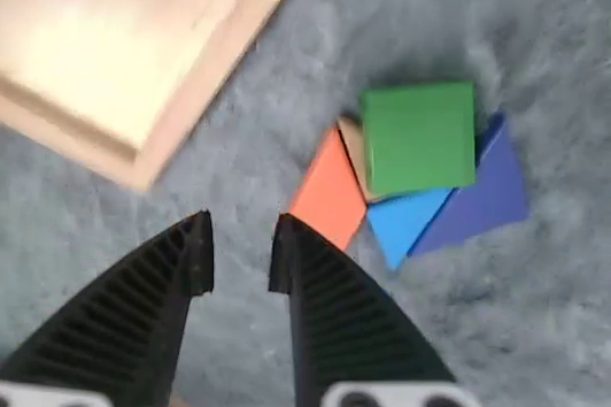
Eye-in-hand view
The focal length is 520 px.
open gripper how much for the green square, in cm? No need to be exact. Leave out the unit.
4
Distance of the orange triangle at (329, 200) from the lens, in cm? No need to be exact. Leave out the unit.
19
